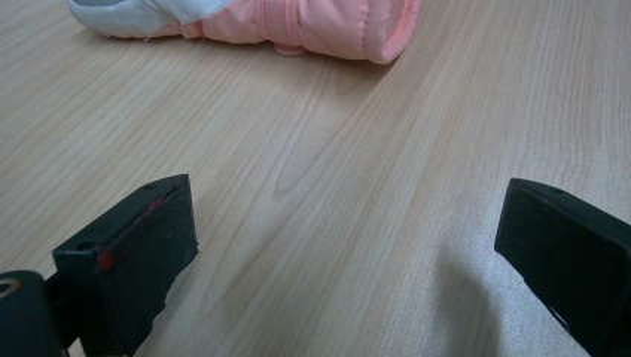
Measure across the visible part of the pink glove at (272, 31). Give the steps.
Real span ≈ 17.4 cm
Endpoints: (100, 31), (411, 31)
Span in pixels = 411 - 100 = 311 px
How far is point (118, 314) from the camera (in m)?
0.06
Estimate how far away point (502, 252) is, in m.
0.09
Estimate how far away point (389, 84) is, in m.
0.15
